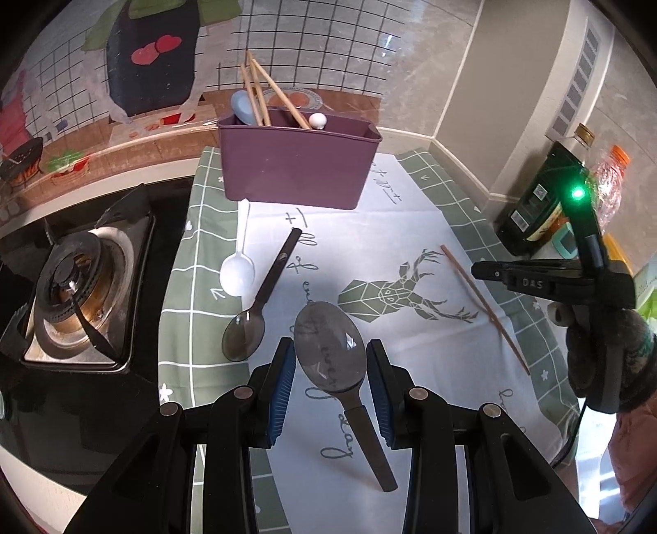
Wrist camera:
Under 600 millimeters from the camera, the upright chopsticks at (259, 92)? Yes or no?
yes

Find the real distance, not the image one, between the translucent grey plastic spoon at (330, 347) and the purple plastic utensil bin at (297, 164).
221 millimeters

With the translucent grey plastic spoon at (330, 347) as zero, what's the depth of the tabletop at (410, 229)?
201 millimeters

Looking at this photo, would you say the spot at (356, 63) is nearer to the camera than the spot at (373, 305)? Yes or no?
no

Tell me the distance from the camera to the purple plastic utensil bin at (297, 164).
268 millimeters

